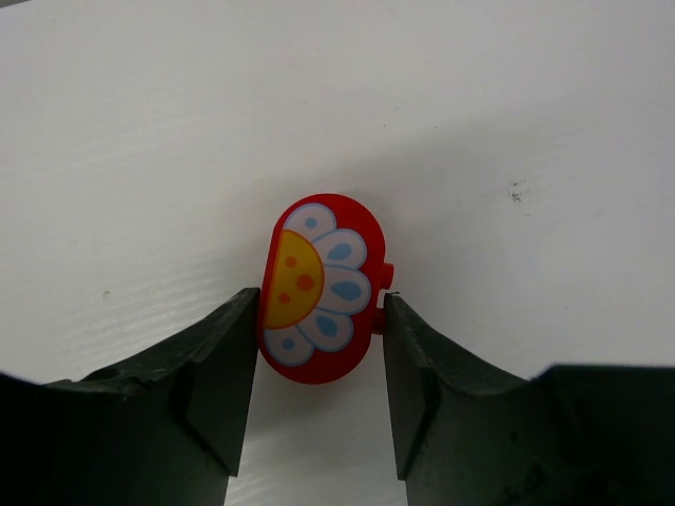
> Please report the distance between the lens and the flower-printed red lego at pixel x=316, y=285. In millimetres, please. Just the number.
134
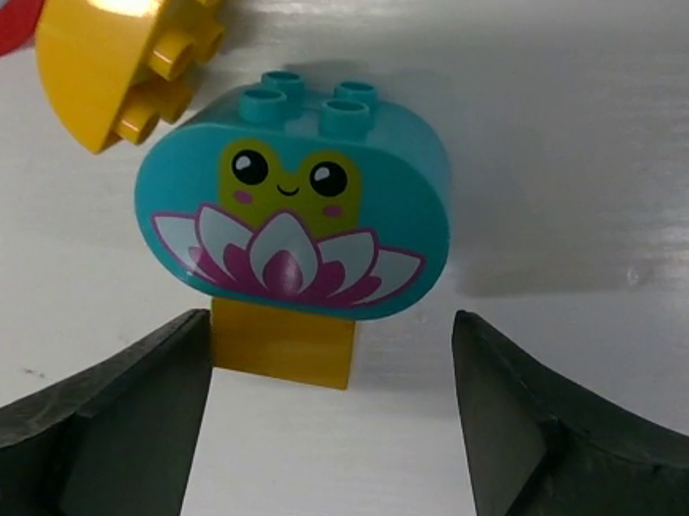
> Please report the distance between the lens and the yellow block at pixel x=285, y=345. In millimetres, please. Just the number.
128
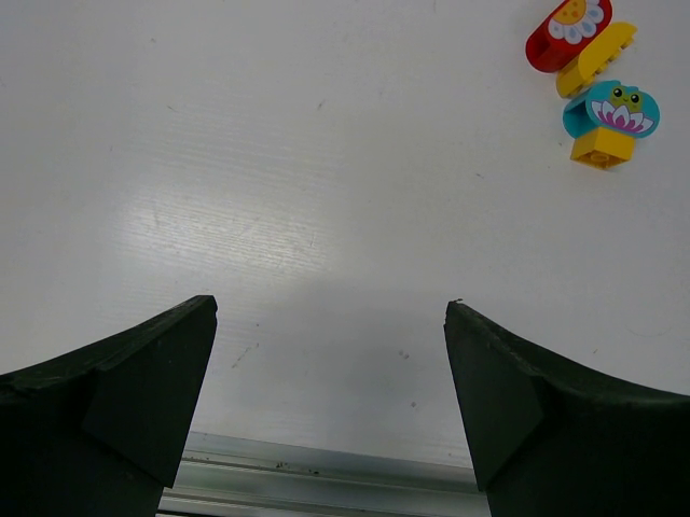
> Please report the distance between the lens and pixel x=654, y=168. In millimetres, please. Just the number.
365
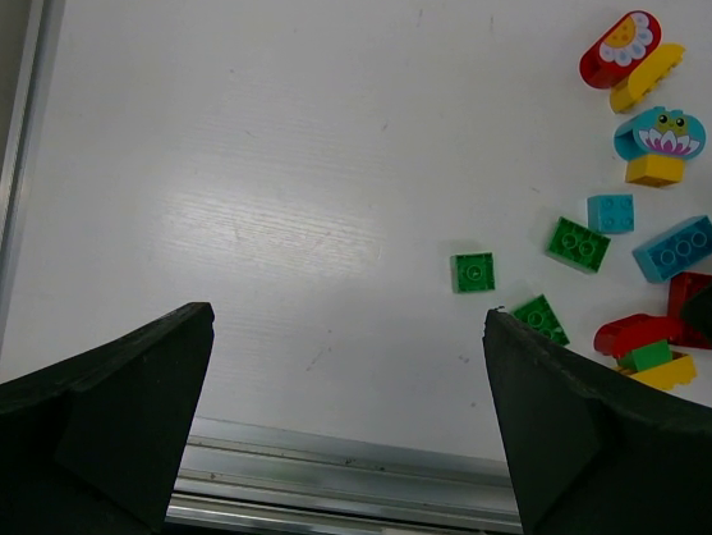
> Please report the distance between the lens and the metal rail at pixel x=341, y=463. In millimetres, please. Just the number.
440
